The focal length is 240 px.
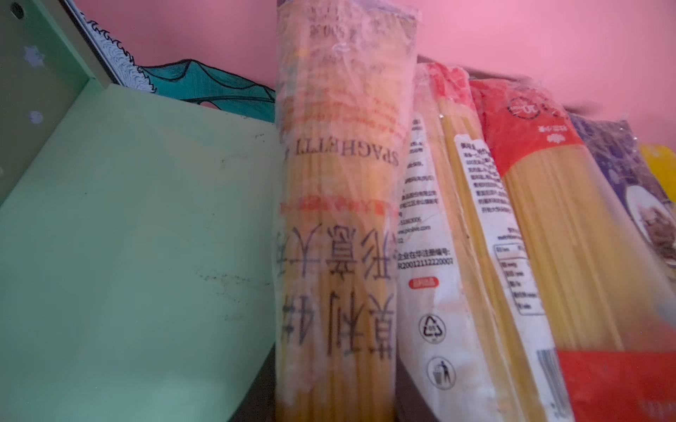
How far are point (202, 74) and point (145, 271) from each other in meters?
0.239

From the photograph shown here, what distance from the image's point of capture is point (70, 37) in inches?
4.79

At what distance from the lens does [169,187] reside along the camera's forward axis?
13.2 centimetres

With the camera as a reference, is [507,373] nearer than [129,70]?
Yes

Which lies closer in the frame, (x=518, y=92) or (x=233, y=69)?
(x=518, y=92)

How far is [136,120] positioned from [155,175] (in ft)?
0.125

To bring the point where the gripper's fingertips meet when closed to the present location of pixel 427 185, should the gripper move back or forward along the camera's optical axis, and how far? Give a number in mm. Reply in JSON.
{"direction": "forward", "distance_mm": 33}

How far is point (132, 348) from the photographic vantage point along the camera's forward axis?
103 millimetres

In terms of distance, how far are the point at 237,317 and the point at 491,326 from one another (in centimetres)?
11.5

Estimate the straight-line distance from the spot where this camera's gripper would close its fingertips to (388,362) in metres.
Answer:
0.042

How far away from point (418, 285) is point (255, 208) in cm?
9.5

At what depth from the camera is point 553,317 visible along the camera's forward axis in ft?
0.395

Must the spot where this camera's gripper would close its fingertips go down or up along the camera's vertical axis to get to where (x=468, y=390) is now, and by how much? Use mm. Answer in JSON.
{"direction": "down", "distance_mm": 17}

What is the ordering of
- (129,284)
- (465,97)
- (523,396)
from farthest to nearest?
(465,97) > (129,284) > (523,396)

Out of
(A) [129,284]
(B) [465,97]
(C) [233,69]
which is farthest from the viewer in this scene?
(C) [233,69]

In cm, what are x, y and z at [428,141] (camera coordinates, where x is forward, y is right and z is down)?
(13.8, 5.6, -3.4)

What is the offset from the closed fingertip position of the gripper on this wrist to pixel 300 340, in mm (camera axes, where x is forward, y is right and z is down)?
(-39, -6, -21)

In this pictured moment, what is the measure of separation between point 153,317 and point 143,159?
0.081 meters

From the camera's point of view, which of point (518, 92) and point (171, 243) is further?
point (518, 92)

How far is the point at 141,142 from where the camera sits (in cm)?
13.8

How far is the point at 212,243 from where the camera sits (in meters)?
0.126

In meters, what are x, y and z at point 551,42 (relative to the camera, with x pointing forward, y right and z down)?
(0.193, 0.179, -0.123)

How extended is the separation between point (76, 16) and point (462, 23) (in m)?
0.364

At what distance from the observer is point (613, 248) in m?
0.129

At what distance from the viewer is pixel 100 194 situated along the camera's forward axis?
12.3 cm

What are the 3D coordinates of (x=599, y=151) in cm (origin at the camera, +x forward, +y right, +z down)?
(18.1, 20.5, -3.7)

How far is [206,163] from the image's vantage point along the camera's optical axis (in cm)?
14.2
